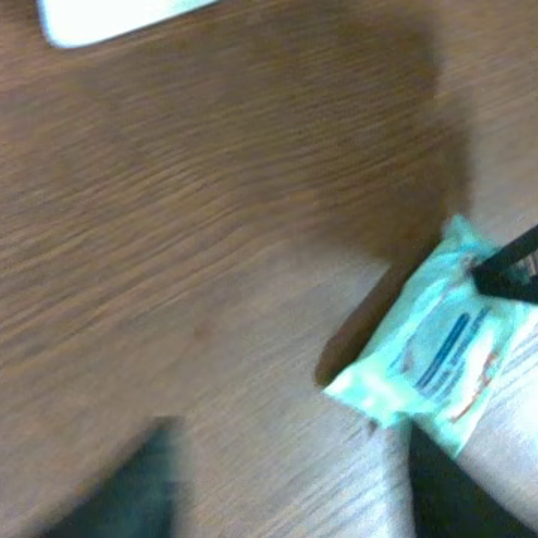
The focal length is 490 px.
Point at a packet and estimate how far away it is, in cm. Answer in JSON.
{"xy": [428, 366], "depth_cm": 26.2}
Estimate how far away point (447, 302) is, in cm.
27.2
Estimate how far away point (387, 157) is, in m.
0.272
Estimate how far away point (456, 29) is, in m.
0.290
